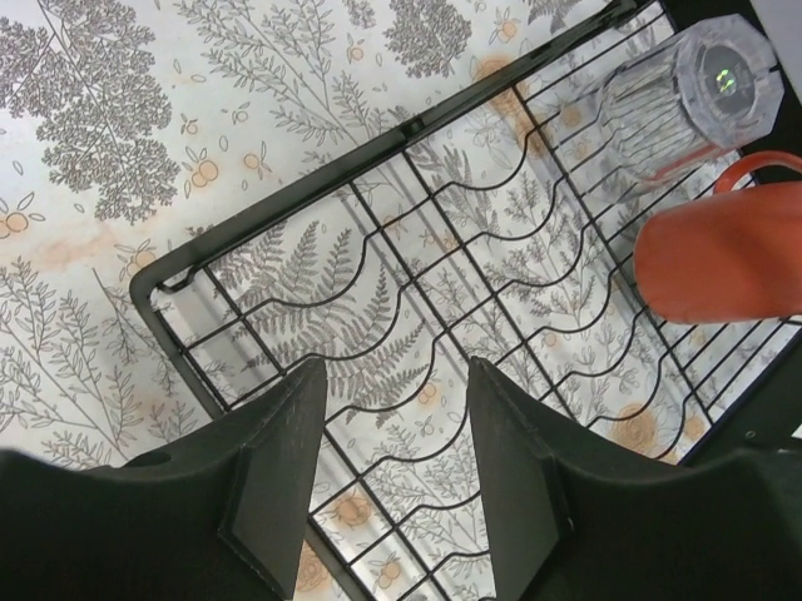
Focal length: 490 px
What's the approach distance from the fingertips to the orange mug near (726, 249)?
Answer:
4.6 in
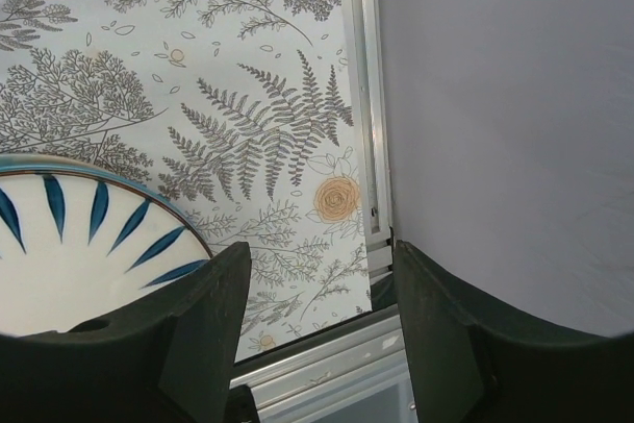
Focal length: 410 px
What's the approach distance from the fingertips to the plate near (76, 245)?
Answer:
2.1 in
